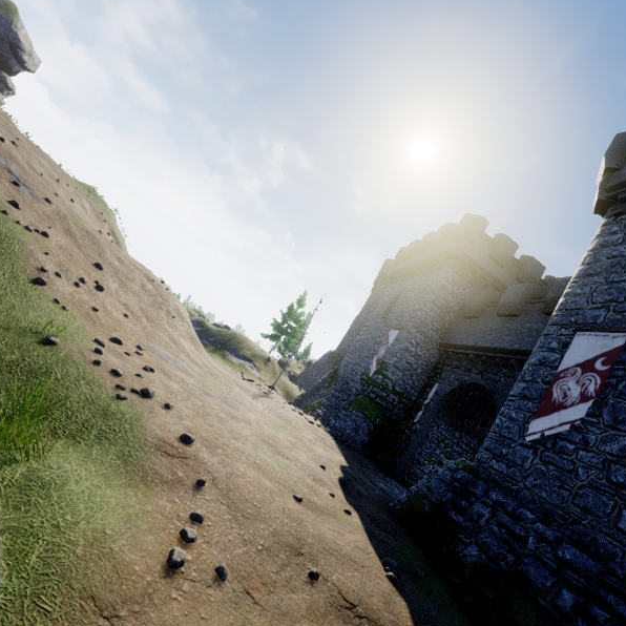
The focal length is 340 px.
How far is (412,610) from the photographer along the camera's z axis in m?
5.80

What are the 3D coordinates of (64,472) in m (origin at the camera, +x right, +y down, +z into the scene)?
(-3.06, 1.97, 4.25)

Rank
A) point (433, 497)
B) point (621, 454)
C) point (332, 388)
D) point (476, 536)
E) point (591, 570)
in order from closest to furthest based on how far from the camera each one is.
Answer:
point (591, 570)
point (621, 454)
point (476, 536)
point (433, 497)
point (332, 388)

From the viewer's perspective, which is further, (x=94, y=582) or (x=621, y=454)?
(x=621, y=454)

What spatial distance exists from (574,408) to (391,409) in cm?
1292

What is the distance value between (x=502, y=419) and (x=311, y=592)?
29.4ft

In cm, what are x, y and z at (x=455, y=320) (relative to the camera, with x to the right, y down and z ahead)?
(949, 53, 2211)

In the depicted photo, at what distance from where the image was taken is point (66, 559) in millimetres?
3355

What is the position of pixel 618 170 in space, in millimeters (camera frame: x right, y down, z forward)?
(11863, -5522, 12698)

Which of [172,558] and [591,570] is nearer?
[172,558]

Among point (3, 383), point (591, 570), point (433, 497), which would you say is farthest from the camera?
point (433, 497)

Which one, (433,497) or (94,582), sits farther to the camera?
(433,497)

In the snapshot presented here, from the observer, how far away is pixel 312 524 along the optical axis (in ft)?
21.2

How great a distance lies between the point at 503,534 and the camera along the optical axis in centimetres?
831

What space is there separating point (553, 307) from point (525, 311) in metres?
1.95

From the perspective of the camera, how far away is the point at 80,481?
14.2ft

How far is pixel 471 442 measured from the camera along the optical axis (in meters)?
19.5

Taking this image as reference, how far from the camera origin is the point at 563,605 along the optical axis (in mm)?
6496

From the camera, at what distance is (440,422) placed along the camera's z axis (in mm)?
19246

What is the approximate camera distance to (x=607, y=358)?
29.9 feet

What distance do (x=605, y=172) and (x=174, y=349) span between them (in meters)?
18.5

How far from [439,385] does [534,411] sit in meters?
10.1

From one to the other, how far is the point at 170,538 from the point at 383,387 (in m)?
18.3
